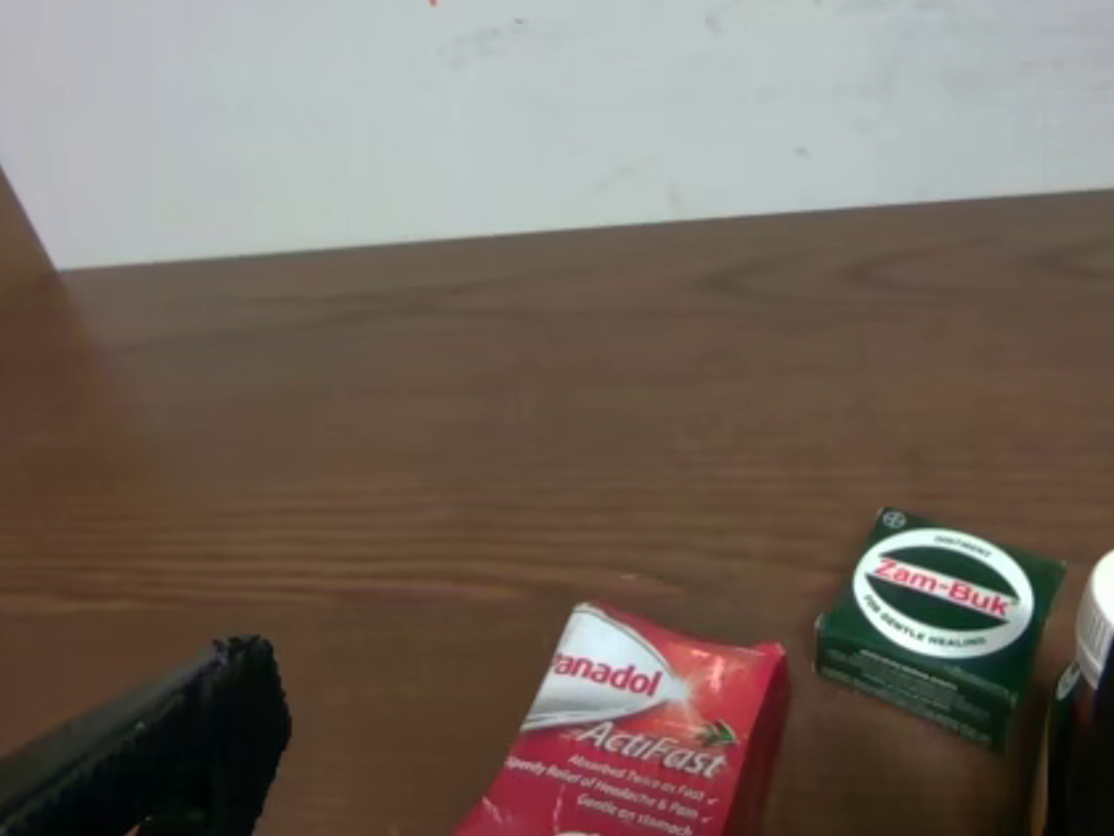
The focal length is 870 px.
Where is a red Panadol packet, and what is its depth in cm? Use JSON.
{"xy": [643, 752], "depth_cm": 22.9}
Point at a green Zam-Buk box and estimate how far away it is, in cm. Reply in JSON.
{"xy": [932, 625], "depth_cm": 26.7}
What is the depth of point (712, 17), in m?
0.551
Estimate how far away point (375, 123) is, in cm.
61.0
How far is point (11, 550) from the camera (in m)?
0.388
